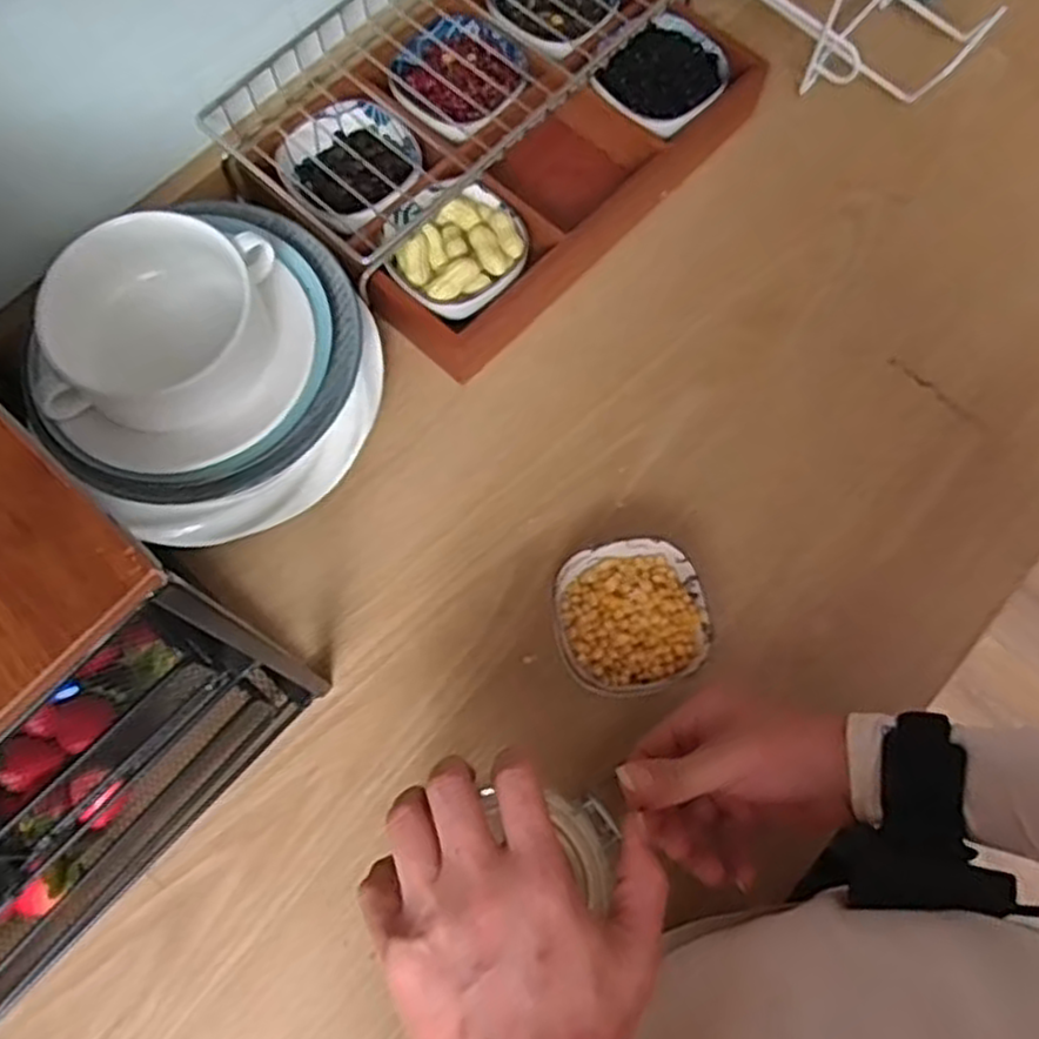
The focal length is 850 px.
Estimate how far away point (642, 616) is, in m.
0.500
